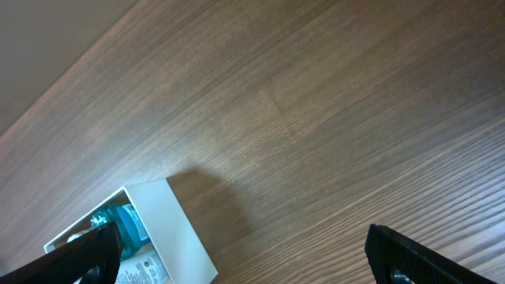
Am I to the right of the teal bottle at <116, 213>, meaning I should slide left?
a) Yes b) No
a
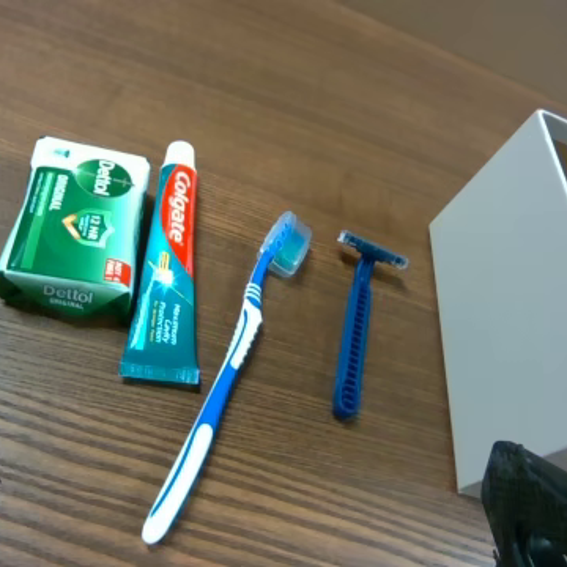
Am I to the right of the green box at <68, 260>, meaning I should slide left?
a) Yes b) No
a
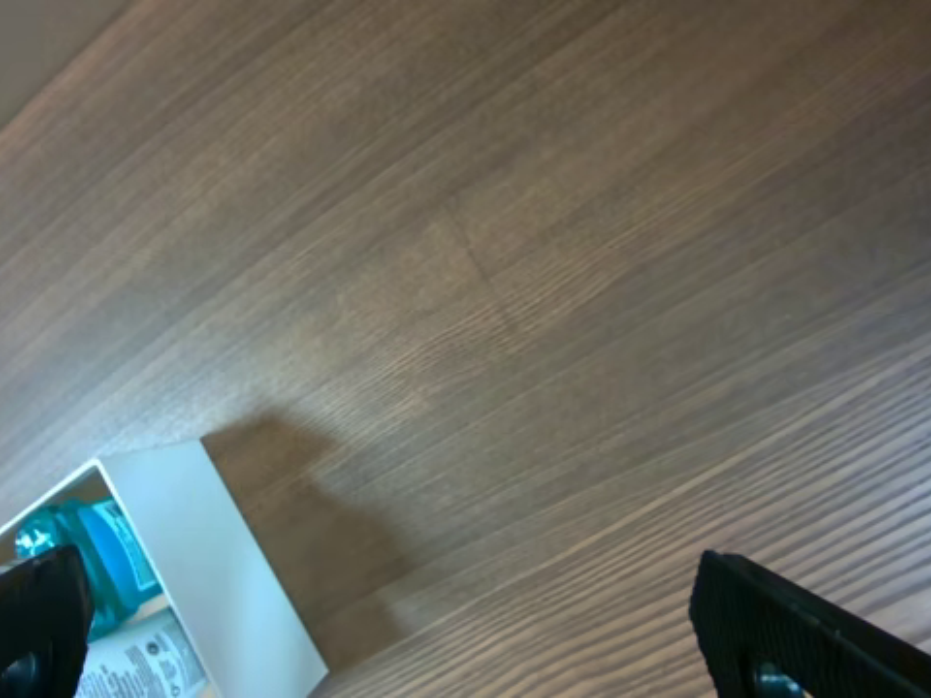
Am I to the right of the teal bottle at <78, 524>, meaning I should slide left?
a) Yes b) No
a
